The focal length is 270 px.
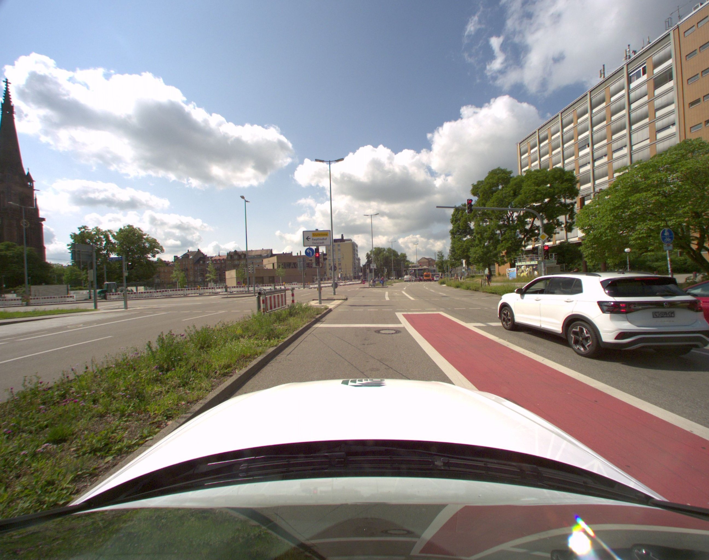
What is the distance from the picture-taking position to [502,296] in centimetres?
785

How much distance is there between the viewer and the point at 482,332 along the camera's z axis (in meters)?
7.08

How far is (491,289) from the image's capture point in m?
21.5

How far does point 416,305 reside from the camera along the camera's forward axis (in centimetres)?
1456

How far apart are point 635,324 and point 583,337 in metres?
0.76

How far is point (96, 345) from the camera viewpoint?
6.45 meters

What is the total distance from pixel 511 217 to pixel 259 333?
52.7 metres

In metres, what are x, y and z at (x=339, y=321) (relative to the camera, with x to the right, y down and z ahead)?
(-0.71, 1.53, 9.44)

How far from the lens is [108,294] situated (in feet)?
128

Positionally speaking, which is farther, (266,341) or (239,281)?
(239,281)

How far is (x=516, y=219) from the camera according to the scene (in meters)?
43.0

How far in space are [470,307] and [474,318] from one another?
11.8 feet

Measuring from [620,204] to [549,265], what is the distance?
2331 cm

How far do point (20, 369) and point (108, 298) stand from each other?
45.9 meters

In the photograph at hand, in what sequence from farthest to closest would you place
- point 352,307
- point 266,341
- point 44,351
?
point 352,307, point 44,351, point 266,341

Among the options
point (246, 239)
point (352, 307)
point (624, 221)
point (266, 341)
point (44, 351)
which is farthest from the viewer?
point (246, 239)

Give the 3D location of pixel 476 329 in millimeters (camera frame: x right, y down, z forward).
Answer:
(3374, 1443, 7659)

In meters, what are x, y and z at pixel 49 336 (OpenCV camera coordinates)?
(-9.74, 1.80, 8.32)

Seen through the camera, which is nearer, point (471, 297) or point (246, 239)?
point (471, 297)

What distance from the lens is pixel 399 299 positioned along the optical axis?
19.4 metres

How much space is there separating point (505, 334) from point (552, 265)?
114ft

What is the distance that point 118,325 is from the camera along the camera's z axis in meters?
9.93

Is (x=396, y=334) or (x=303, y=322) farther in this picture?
(x=303, y=322)
